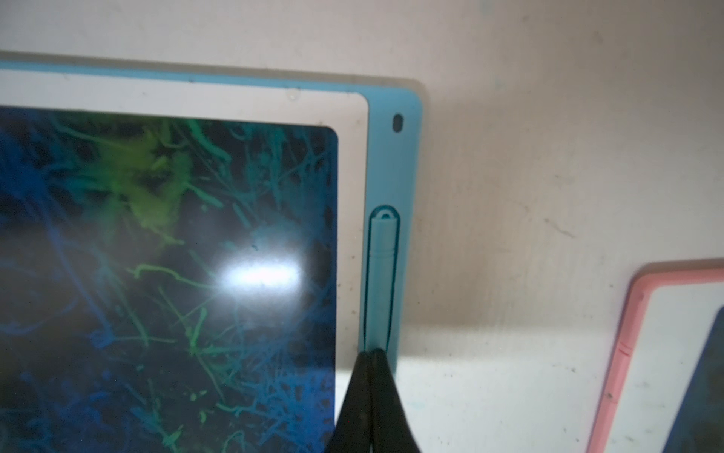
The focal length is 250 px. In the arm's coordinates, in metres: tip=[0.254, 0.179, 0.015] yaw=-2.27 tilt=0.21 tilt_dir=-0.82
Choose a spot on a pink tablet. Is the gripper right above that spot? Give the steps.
Pink tablet: at (634, 333)
Spot straight below the gripper: (364, 357)
Offset right in the image ≈ 0.106 m
Offset up in the image ≈ 0.009 m
Image right, in the arm's axes = (cos(yaw), sin(yaw)) = (cos(-2.27), sin(-2.27)) = (-0.644, -0.765)
Image up, in the arm's axes = (-sin(yaw), cos(yaw)) = (0.765, -0.644)
Move = offset right * image right + offset up * image up = 0.106 * (-0.644, -0.765) + 0.009 * (0.765, -0.644) = (-0.061, -0.087) m
New position = tip + move = (0.254, 0.179) + (-0.061, -0.087) = (0.193, 0.092) m
Distance to move = sqrt((-0.061)^2 + (-0.087)^2) = 0.106 m
Lined up (within 0.02 m)? 0.106 >= 0.02, so no
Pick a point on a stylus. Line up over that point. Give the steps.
Stylus: at (382, 270)
Spot straight below the gripper: (364, 357)
Offset right in the image ≈ 0.006 m
Offset up in the image ≈ 0.035 m
Image right, in the arm's axes = (cos(yaw), sin(yaw)) = (cos(-2.27), sin(-2.27)) = (-0.644, -0.765)
Image up, in the arm's axes = (-sin(yaw), cos(yaw)) = (0.765, -0.644)
Move = offset right * image right + offset up * image up = 0.006 * (-0.644, -0.765) + 0.035 * (0.765, -0.644) = (0.023, -0.027) m
New position = tip + move = (0.254, 0.179) + (0.023, -0.027) = (0.277, 0.152) m
Distance to move = sqrt(0.023^2 + (-0.027)^2) = 0.035 m
Lined up already (within 0.02 m)? 0.035 >= 0.02, so no
